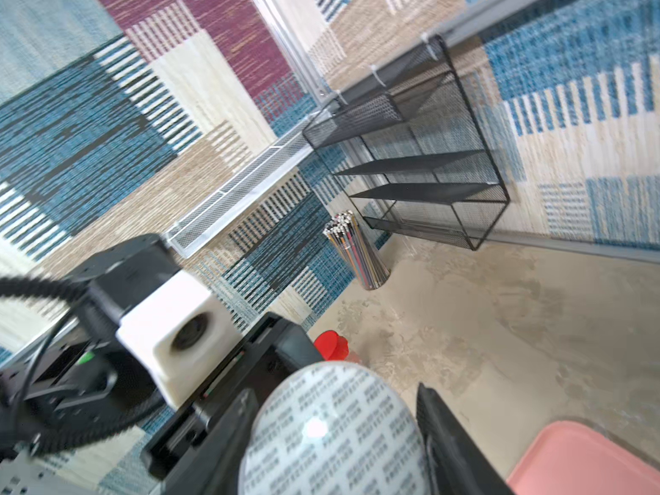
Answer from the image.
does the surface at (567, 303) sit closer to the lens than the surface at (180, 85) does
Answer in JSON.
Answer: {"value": true}
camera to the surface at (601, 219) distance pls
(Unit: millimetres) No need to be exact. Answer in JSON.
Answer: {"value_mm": 454}
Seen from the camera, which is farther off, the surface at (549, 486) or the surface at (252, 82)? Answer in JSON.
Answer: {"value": "surface at (252, 82)"}
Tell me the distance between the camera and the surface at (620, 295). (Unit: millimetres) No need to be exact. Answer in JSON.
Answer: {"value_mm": 386}
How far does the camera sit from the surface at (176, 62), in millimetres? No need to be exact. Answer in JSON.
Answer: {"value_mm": 616}
